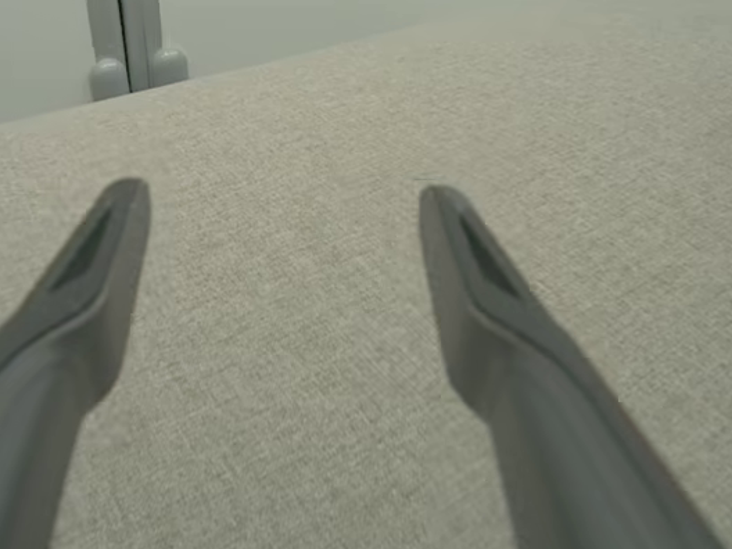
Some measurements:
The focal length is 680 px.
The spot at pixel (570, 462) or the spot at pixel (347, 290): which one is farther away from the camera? spot at pixel (347, 290)
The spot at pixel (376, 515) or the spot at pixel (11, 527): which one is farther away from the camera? spot at pixel (376, 515)
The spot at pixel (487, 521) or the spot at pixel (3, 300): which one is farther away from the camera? spot at pixel (3, 300)
